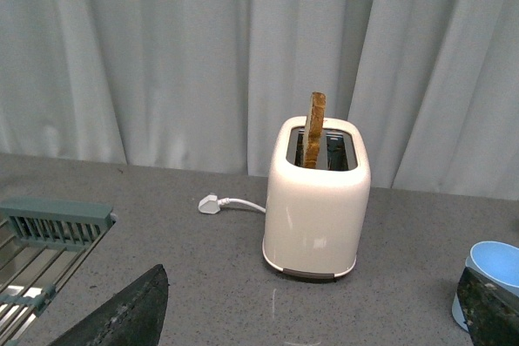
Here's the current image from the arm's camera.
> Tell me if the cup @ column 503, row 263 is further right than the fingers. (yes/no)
yes
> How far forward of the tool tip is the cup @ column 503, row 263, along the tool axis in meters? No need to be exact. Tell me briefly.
0.26 metres forward.
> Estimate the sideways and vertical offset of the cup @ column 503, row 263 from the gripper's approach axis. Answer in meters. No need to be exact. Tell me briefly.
You'd move 0.27 metres right and 0.20 metres down.
